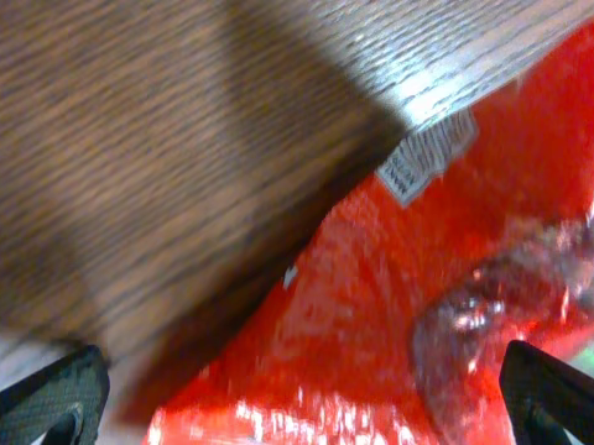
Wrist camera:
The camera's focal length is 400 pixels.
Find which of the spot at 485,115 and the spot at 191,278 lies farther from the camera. the spot at 485,115
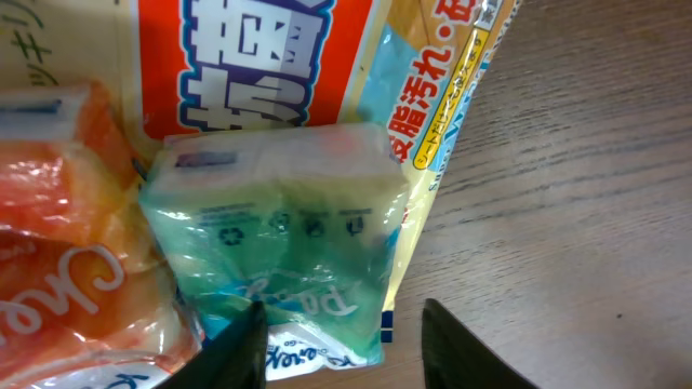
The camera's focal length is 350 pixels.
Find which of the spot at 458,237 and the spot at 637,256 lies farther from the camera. the spot at 637,256
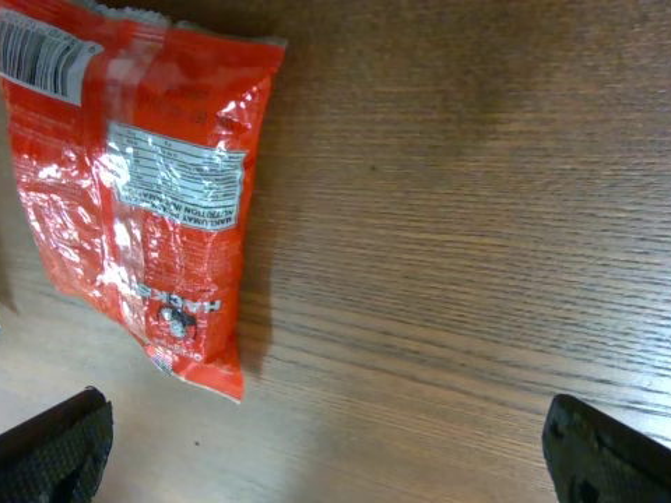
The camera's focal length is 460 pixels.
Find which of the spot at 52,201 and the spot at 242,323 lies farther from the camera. the spot at 242,323
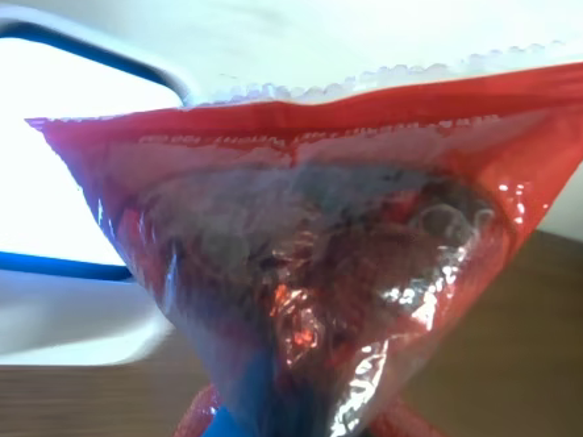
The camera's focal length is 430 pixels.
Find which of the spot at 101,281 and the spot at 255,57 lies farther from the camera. the spot at 255,57
